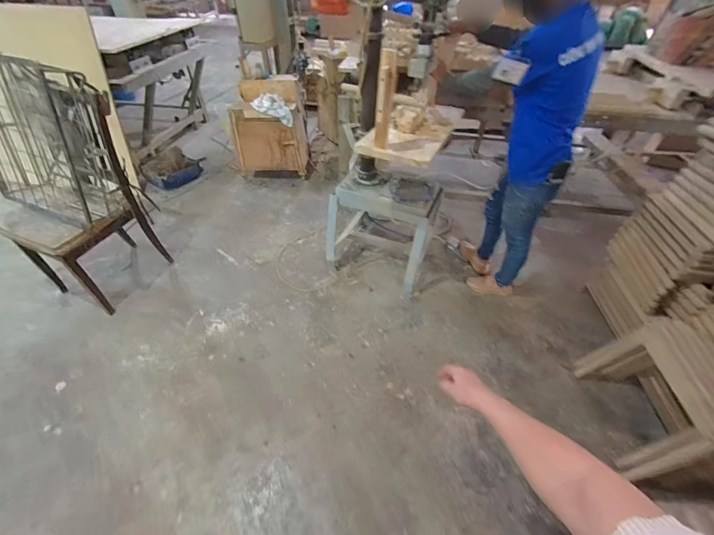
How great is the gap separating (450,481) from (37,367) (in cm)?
193.4

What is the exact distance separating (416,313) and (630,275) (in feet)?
3.337

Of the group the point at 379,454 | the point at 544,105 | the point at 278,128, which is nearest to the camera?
the point at 544,105

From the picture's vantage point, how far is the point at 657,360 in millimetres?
1145

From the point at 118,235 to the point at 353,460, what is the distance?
1.967m

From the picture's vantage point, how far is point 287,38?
2.374 metres

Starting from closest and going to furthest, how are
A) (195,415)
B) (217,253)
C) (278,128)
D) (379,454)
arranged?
1. (379,454)
2. (195,415)
3. (217,253)
4. (278,128)

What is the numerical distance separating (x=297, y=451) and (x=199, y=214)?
185.5cm

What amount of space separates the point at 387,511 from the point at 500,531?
0.386 m

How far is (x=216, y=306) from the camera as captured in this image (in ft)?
5.864

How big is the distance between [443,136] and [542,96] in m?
0.397

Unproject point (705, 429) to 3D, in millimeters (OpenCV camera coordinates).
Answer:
(1120, 521, 1018)

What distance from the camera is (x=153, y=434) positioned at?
1.323 meters

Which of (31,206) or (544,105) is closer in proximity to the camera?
(544,105)

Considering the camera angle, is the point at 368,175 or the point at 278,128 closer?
the point at 368,175

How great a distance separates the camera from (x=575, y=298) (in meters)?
1.829

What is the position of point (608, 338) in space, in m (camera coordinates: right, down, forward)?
(1.224, 0.348, 1.540)

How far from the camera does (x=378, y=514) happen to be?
1117 millimetres

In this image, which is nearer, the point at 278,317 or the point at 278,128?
the point at 278,317

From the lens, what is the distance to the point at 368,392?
1.440 meters

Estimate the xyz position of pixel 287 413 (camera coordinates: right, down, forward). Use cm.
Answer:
(-30.6, 63.8, 138.5)

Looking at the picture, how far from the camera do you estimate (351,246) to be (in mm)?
2082

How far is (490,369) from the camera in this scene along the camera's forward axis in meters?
1.517
